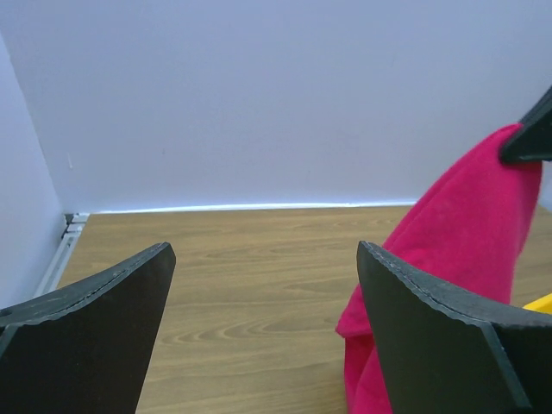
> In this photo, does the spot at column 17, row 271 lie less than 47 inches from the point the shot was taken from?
yep
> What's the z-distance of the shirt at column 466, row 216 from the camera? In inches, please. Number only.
9.7
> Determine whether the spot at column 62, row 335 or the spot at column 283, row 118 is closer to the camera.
spot at column 62, row 335
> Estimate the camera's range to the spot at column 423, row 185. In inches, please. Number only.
32.4
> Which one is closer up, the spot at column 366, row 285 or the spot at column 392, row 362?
spot at column 392, row 362
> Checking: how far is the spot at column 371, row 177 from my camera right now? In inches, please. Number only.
30.7
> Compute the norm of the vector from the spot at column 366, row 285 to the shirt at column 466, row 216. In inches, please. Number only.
5.8
